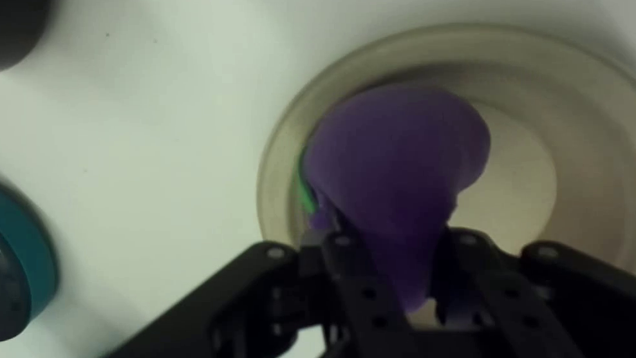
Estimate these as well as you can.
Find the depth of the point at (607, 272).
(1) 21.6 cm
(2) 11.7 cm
2

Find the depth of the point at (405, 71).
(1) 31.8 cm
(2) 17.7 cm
2

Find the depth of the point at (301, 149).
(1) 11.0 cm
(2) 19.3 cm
2

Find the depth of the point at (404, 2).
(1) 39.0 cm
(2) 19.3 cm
2

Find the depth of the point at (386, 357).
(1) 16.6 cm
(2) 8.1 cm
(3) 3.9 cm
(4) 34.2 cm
2

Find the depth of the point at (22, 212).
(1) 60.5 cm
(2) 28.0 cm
2

